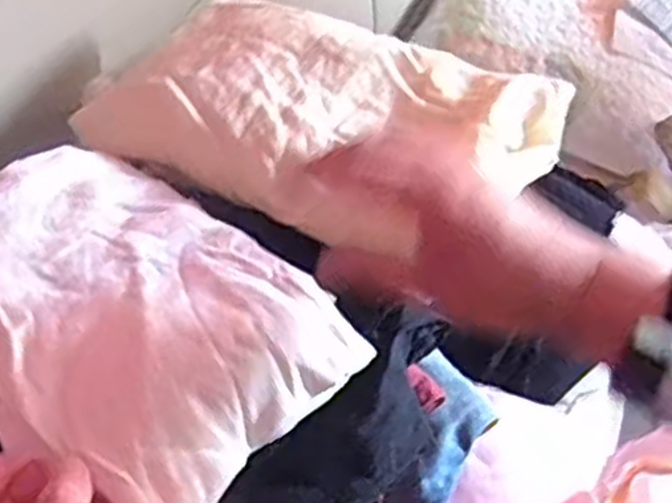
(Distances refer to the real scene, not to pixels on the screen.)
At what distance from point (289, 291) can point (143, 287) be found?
7.9 centimetres

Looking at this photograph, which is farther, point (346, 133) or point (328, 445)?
point (346, 133)

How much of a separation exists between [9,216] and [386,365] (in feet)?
0.757

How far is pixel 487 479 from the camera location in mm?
562

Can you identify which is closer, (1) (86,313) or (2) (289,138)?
(1) (86,313)

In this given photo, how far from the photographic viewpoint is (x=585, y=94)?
104.6 cm

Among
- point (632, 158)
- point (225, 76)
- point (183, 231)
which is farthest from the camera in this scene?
point (632, 158)

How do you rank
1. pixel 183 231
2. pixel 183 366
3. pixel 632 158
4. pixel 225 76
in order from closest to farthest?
1. pixel 183 366
2. pixel 183 231
3. pixel 225 76
4. pixel 632 158

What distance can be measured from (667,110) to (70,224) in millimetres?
853

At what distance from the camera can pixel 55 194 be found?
50.5 centimetres

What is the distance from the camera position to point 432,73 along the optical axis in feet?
1.876

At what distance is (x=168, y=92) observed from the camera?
21.49 inches

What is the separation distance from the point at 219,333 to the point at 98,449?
3.09 inches

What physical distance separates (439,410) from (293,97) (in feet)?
0.708

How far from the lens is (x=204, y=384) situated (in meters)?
0.415

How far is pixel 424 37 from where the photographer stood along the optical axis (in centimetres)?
116.1

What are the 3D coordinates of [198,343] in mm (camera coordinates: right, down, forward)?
(-69, 46, 427)

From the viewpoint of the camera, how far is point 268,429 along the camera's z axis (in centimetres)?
42.6

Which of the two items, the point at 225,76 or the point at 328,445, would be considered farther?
the point at 225,76

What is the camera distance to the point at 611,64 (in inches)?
42.84

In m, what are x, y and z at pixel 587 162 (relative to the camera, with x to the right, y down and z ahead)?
(0.314, -0.111, 1.051)

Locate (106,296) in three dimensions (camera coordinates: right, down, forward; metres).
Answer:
(-0.122, 0.024, 0.456)

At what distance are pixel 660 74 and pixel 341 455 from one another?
872 mm
